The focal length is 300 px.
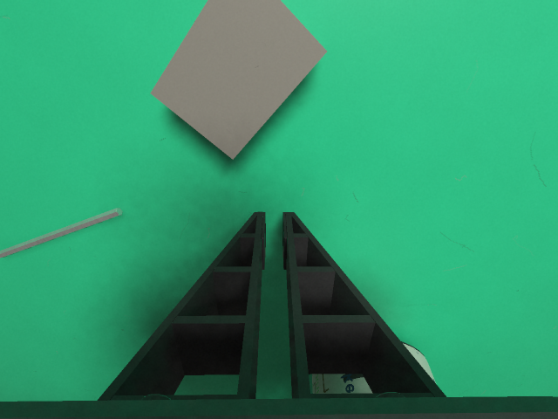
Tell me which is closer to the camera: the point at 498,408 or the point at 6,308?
the point at 498,408

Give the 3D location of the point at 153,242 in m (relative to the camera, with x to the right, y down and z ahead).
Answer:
(-0.057, 0.015, 0.134)

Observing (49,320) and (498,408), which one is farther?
(49,320)

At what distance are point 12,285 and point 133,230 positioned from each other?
0.083 m

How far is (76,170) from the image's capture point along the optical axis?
116 millimetres

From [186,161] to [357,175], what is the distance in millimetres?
65

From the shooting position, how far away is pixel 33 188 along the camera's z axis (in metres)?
0.121

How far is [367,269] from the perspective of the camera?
0.447 ft

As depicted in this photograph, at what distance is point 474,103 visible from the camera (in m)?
0.096

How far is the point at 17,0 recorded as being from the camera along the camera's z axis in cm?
8.7

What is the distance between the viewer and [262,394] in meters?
0.200

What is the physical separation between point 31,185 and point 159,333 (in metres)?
0.099

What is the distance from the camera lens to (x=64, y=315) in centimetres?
16.4

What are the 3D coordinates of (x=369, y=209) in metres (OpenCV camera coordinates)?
(0.036, 0.000, 0.119)

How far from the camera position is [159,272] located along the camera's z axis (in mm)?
143

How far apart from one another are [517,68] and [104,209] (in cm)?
15.6

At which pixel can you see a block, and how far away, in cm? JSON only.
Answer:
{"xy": [237, 69], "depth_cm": 7.8}
